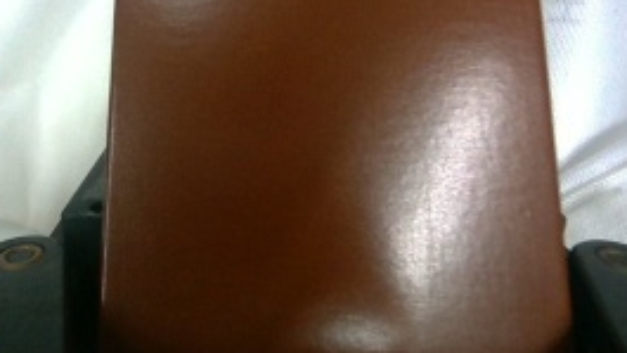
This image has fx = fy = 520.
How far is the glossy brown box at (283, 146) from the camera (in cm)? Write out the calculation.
Real size: about 6.2 cm
Opposite edges: (110, 146), (552, 146)
Size in pixels = 552 - 110 = 442 px
Distance = focal length * real size / size in pixels = 520 * 6.2 / 442 = 7.3 cm
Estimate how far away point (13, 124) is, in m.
0.209
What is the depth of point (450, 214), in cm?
7.0
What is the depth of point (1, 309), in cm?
6.4
